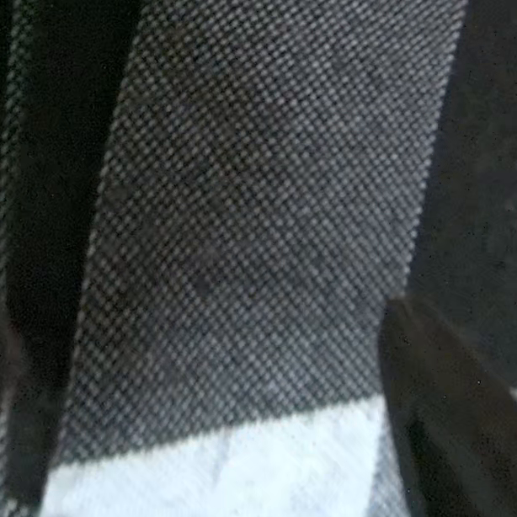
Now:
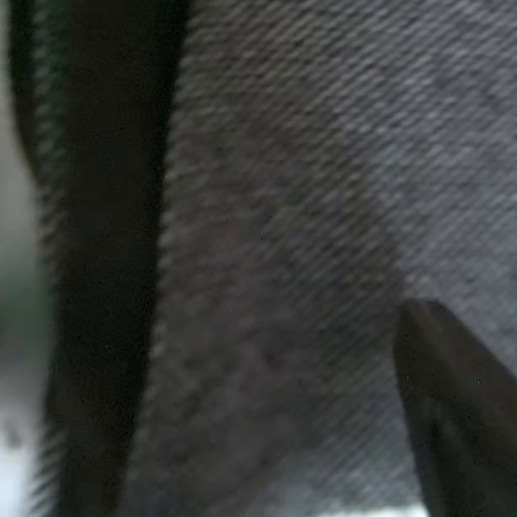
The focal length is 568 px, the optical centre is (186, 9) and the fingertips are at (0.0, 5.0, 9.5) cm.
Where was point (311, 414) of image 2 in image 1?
[235, 337]
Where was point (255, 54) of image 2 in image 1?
[193, 39]
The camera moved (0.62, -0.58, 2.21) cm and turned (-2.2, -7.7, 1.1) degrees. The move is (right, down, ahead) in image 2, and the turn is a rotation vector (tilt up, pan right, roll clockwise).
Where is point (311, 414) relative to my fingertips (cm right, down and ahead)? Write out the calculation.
Same point in image 1: (235, 337)
Lens distortion: small
With the camera's turn undone = (235, 337) rotated by (2.2, 7.7, -1.1) degrees = (318, 313)
Parallax in y = 313 - 414 = -101 px
Pixels from centre = 313 - 9 = 304 px
Depth = (focal length * move down - pixels from centre * move ahead) / parallax = (568 * (-0.58) - 304 * 2.21) / (-101) = (-329.44 - 671.84) / (-101) = -1001.28 / (-101) = 9.9 cm
Right of the camera ≈ 2.2 cm
Down from the camera ≈ 6.6 cm
From the fingertips = (right, down, depth) - fingertips = (2.2, 6.6, 9.9) - (0.0, 5.0, 9.5) = (2.2, 1.6, 0.4) cm
If I closed now, would that point be between the fingertips? maybe
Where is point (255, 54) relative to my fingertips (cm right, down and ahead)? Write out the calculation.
Same point in image 1: (193, 39)
Lens distortion: small
With the camera's turn undone = (193, 39) rotated by (2.2, 7.7, -1.1) degrees = (270, 16)
Parallax in y = 16 - 54 = -38 px
Pixels from centre = 16 - 9 = 7 px
Depth = (focal length * move down - pixels from centre * move ahead) / parallax = (568 * (-0.58) - 7 * 2.21) / (-38) = (-329.44 - 15.47) / (-38) = -344.91 / (-38) = 9.1 cm
Right of the camera = (x - centre x) * depth / focal length = (255 - 186) * 9.1 / 568 = 1.1 cm
Down from the camera = (y - centre y) * depth / focal length = (54 - 9) * 9.1 / 568 = 0.7 cm
From the fingertips = (right, down, depth) - fingertips = (1.1, 0.7, 9.1) - (0.0, 5.0, 9.5) = (1.1, -4.3, -0.4) cm
If I closed now, would that point be between the fingertips? no
